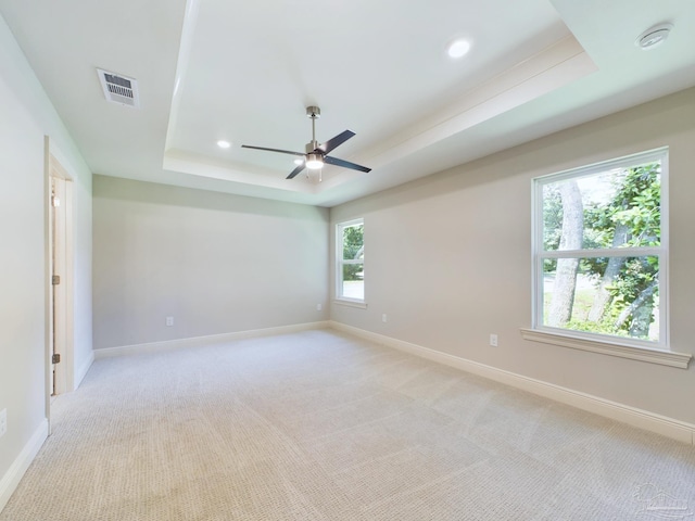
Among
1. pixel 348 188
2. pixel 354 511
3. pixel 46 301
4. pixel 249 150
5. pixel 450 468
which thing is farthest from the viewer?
pixel 348 188

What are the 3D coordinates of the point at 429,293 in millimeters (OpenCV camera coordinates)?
(1094, 442, 4039)

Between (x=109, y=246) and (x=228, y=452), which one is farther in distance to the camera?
(x=109, y=246)

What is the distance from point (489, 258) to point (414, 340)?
1.57 metres

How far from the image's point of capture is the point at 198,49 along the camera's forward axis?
206cm

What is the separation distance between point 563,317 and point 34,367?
4.18 metres

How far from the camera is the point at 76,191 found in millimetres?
3045

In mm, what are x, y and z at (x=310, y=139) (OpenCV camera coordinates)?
(-433, -1401, 3502)

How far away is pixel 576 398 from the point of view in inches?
104

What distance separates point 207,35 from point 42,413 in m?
2.80

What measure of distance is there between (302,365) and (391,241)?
221 centimetres

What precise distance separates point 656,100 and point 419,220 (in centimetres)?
242

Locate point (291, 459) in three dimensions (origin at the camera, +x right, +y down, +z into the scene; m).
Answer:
(-0.35, 1.26, 1.91)

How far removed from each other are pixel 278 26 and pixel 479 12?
121 centimetres

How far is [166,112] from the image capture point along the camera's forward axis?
2436mm

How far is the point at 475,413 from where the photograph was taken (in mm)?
2518

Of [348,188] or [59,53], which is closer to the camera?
[59,53]

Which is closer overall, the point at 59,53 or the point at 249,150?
the point at 59,53

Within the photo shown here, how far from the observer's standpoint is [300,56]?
2145mm

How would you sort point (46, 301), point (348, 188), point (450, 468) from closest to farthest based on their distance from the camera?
point (450, 468) → point (46, 301) → point (348, 188)

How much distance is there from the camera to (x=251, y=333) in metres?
5.12

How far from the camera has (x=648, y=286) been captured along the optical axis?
2.36 metres

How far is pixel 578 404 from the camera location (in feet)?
8.59
